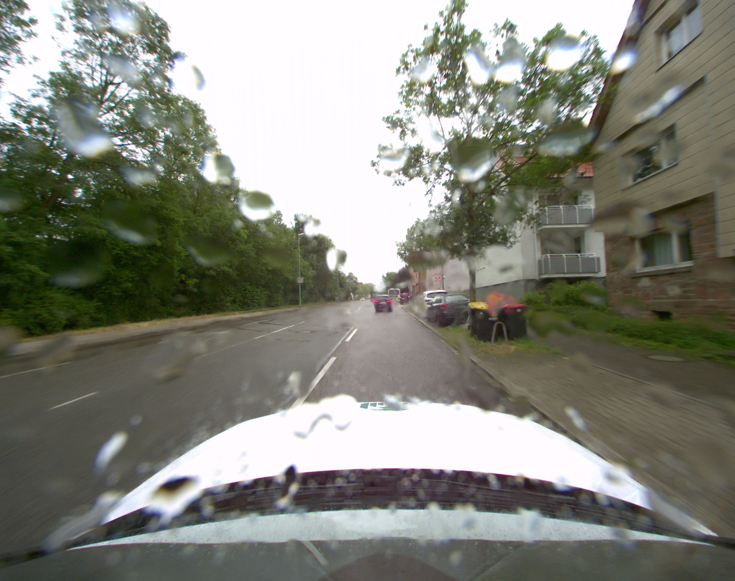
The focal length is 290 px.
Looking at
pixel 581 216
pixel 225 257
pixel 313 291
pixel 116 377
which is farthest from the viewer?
pixel 313 291

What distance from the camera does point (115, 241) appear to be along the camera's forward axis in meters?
16.2

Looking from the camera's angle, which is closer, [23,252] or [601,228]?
[601,228]

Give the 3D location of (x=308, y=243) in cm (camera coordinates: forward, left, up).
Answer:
(5517, 1102, 873)

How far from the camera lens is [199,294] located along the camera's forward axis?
88.6ft

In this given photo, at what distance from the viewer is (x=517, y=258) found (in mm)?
16555

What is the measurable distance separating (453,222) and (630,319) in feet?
19.1

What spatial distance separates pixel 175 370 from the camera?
19.0 ft

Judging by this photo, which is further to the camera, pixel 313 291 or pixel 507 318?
pixel 313 291

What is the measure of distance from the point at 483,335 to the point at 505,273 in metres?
11.7

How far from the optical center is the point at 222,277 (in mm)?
28072

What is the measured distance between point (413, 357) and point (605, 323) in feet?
20.3

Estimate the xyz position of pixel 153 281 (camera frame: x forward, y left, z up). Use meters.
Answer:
(19.22, 13.68, 0.57)

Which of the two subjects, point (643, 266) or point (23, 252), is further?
point (23, 252)

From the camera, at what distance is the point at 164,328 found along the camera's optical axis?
1496cm

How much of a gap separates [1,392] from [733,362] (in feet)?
40.2

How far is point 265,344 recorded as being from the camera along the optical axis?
8.53m

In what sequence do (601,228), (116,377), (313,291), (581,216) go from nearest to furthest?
(116,377) < (601,228) < (581,216) < (313,291)

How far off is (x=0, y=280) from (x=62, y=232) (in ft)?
9.93

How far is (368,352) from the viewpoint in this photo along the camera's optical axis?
7.25 m

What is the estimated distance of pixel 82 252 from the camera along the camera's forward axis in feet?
50.5

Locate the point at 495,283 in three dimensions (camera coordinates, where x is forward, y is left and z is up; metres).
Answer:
(19.96, -9.04, 0.45)

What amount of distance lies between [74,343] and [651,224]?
19.4 meters
